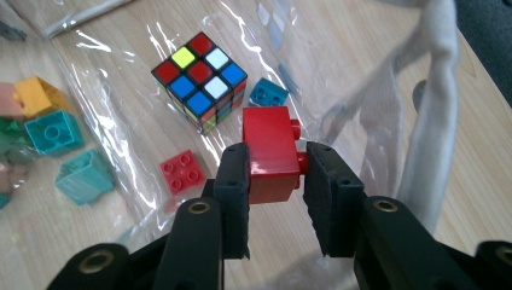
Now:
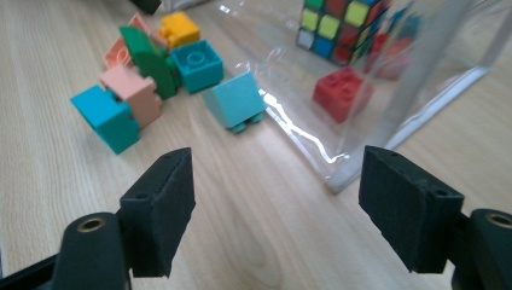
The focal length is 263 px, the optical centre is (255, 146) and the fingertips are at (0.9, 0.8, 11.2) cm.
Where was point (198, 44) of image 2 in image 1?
[55, 115]
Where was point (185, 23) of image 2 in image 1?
[39, 94]
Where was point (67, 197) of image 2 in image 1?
out of view
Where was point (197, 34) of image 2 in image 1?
[51, 108]
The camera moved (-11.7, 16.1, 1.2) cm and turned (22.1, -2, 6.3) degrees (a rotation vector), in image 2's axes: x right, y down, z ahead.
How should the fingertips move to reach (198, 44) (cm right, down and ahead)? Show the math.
Same point in image 1: (55, 115)
Lens distortion: small
Corrected for the turn = (55, 115) rotated by (-22.1, 2, -6.3) degrees = (64, 240)
Disparity in y = 240 - 44 = 196 px
Pixels from centre = 240 - 146 = 94 px
Depth = (focal length * move down - pixels from centre * move ahead) / disparity = (263 * 16.1 - 94 * 1.2) / 196 = (4234.3 - 112.8) / 196 = 4121.5 / 196 = 21.0 cm
Right of the camera = (x - centre x) * depth / focal length = (198 - 255) * 21.0 / 263 = -4.6 cm
Down from the camera = (y - centre y) * depth / focal length = (44 - 146) * 21.0 / 263 = -8.1 cm
From the fingertips = (right, down, depth) - fingertips = (-4.6, -8.1, 21.0) - (0.9, 0.8, 11.2) = (-5.5, -8.9, 9.8) cm
Is that point where the fingertips would close? no
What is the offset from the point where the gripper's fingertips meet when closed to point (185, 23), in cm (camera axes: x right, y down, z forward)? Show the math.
Same point in image 1: (39, 94)
Lens distortion: small
Corrected for the turn = (39, 94) rotated by (-22.1, 2, -6.3) degrees = (52, 220)
Disparity in y = 220 - 23 = 197 px
Pixels from centre = 220 - 146 = 74 px
Depth = (focal length * move down - pixels from centre * move ahead) / disparity = (263 * 16.1 - 74 * 1.2) / 197 = (4234.3 - 88.8) / 197 = 4145.5 / 197 = 21.0 cm
Right of the camera = (x - centre x) * depth / focal length = (185 - 255) * 21.0 / 263 = -5.6 cm
Down from the camera = (y - centre y) * depth / focal length = (23 - 146) * 21.0 / 263 = -9.8 cm
From the fingertips = (right, down, depth) - fingertips = (-5.6, -9.8, 21.0) - (0.9, 0.8, 11.2) = (-6.5, -10.6, 9.8) cm
Is that point where the fingertips would close? no
